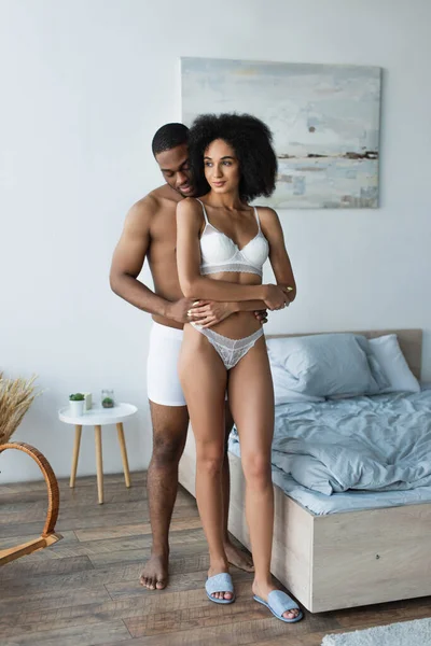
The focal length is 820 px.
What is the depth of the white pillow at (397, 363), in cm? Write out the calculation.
Edge pixels: (378, 336), (404, 391)
Physical size ≈ 32.0 cm
Size in pixels = √((404 − 378)² + (391 − 336)²) = 61 px
Depth = focal length × physical size ÷ size in pixels = 820 × 32.0 ÷ 61 = 430.2 cm
